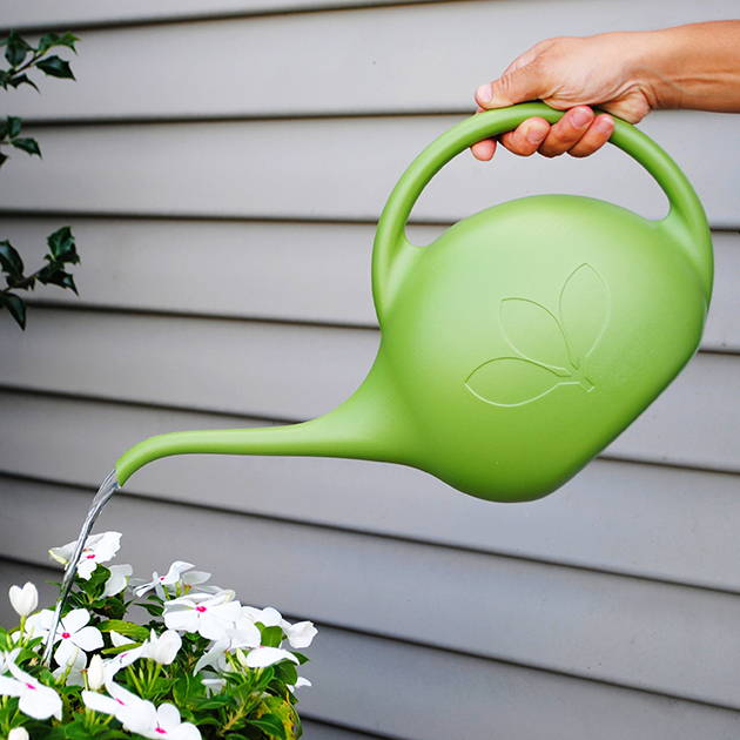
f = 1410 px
I'm trying to figure out if the watering can handle at [506, 121] or pixel [732, 153] is closer to the camera. Which?
Answer:
watering can handle at [506, 121]
So how far away from us is the green watering can at [506, 333] in this picture, in millimetres? Digits only.
Answer:
888
For this image, determine the depth of the watering can spout at [303, 438]. Report lengths in millimetres. Digits only.
Answer:
946
How far does the camera sit from pixel [418, 437], in millimetres? Digits only.
Answer:
934
How far is the watering can spout at [303, 438] from the green watering can at [506, 333], in millimetres? Digits only.
Answer:
159
Please verify whether the lens is less than 1700 millimetres from pixel [338, 424]. True or false?
Answer:
true
